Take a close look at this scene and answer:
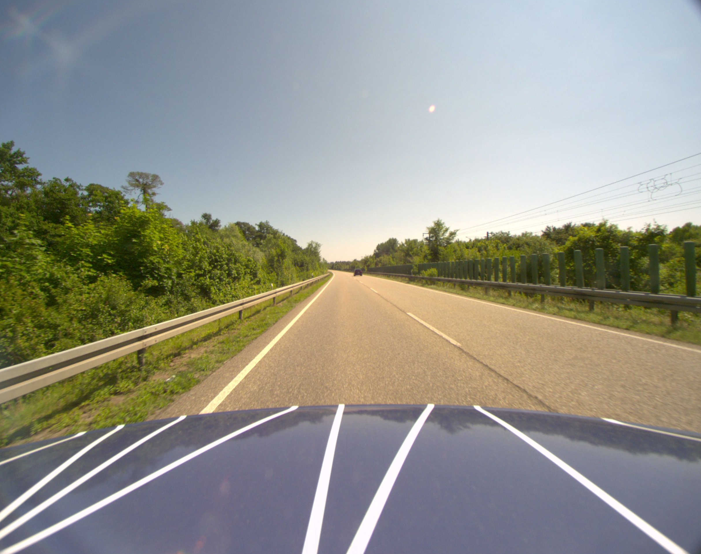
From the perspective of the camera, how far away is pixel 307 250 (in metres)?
57.8

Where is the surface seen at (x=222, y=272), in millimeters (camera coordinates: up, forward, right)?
(217, 13701, -6744)

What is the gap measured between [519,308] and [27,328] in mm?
13615

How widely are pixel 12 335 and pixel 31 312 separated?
0.66 m

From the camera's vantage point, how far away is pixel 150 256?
866 cm

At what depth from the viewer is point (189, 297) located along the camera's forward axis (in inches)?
412

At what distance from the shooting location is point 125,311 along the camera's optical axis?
6373 millimetres

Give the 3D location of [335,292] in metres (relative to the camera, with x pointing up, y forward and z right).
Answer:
(-1.12, 18.60, -1.05)

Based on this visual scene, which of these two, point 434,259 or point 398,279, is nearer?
point 434,259

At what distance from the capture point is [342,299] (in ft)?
48.4

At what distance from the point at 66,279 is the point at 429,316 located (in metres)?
10.3

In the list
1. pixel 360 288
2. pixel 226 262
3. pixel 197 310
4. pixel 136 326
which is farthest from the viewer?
pixel 360 288

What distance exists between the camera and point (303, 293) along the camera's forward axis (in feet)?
60.2

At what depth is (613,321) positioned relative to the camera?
24.8 feet

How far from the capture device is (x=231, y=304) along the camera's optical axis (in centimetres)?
1180

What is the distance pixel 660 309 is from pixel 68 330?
1291 cm

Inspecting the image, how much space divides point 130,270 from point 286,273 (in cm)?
1909

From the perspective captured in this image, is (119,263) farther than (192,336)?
Yes

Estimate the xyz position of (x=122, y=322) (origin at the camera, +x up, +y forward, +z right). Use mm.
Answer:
(-1098, 6176, -5479)

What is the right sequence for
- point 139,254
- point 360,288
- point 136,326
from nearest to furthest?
point 136,326 < point 139,254 < point 360,288

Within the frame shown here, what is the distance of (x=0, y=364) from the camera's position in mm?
4666

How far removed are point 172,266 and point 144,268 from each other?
265 centimetres
